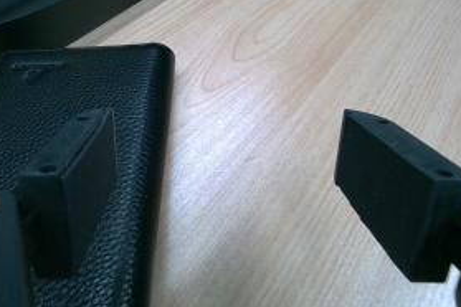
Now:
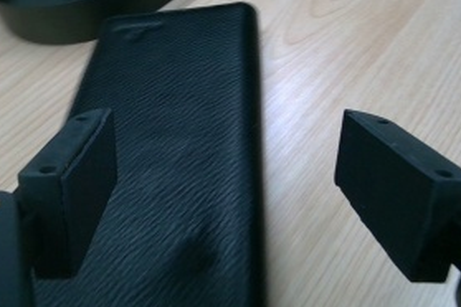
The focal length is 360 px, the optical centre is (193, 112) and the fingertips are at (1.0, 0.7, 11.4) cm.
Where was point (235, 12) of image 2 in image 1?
[149, 53]
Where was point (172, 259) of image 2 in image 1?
out of view
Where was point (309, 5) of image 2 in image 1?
[232, 47]
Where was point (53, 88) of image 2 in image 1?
out of view
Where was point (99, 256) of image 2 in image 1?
out of view
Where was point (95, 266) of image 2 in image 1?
out of view
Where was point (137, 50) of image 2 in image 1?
[34, 91]
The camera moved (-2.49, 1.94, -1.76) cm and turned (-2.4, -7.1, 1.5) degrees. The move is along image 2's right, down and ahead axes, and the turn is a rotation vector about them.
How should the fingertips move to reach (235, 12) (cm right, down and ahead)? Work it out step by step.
In image 1: (149, 53)
Lens distortion: small
Without the rotation = (149, 53) rotated by (2.4, 7.1, -1.5) degrees = (192, 38)
Disparity in x = 192 - 235 = -43 px
Pixels from centre = 192 - 193 = -1 px
Depth = (focal length · move right - pixels from centre · move ahead) / disparity = (360 · (-2.49) - (-1) · (-1.76)) / (-43) = (-896.4 - 1.76) / (-43) = -898.16 / (-43) = 20.9 cm
Right of the camera = (x - centre x) · depth / focal length = (235 - 193) · 20.9 / 360 = 2.4 cm
Down from the camera = (y - centre y) · depth / focal length = (12 - 112) · 20.9 / 360 = -5.8 cm
From the fingertips = (right, down, depth) - fingertips = (2.4, -5.8, 20.9) - (1.0, 0.7, 11.4) = (1.4, -6.5, 9.5) cm
Is that point where the fingertips would close? no
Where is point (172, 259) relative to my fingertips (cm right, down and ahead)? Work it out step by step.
In image 1: out of view, so can't triangulate
Estimated depth ≈ 12.2 cm
Right of the camera = (x - centre x) · depth / focal length = (172 - 193) · 12.2 / 360 = -0.7 cm
Down from the camera = (y - centre y) · depth / focal length = (259 - 112) · 12.2 / 360 = 5.0 cm
From the fingertips = (right, down, depth) - fingertips = (-0.7, 5.0, 12.2) - (1.0, 0.7, 11.4) = (-1.7, 4.3, 0.8) cm
Is that point where the fingertips would close? no
